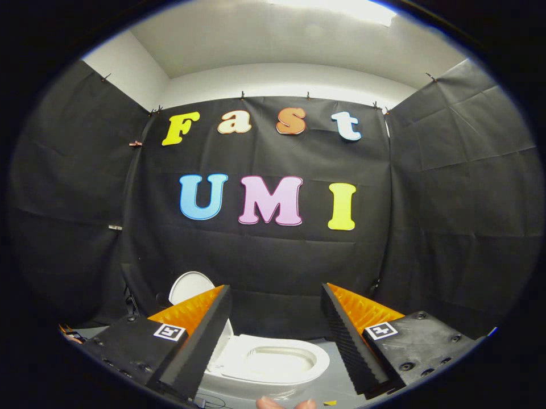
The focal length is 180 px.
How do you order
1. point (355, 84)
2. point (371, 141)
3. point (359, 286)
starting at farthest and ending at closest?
point (355, 84)
point (371, 141)
point (359, 286)

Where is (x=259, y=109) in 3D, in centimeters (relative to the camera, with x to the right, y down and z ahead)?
(-10.1, -77.7, 113.5)

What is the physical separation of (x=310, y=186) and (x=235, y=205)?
458 mm

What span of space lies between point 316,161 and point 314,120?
14.25 inches

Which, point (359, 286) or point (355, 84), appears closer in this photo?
point (359, 286)

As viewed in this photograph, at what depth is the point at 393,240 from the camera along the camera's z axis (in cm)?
93.6

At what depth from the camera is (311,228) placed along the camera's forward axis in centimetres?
101.1

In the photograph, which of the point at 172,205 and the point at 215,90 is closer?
the point at 172,205

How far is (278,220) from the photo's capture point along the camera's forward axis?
1.030m

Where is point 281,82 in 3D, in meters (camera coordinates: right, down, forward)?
(0.062, -1.197, 1.213)

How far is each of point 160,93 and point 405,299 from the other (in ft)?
9.520

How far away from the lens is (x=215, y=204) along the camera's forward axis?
106.3cm

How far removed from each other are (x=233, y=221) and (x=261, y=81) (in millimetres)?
1347

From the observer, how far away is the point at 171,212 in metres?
1.075

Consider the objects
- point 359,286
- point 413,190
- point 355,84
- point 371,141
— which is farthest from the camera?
point 355,84

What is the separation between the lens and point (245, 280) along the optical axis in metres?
1.002

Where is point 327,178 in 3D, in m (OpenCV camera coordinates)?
(0.323, -0.180, 1.040)

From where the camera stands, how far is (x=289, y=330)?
36.83 inches

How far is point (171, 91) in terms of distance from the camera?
129.7 centimetres

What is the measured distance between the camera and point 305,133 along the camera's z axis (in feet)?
3.562

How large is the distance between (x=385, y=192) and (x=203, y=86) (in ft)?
5.984

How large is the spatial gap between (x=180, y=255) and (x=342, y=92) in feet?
6.158

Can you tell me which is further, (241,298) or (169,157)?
(169,157)
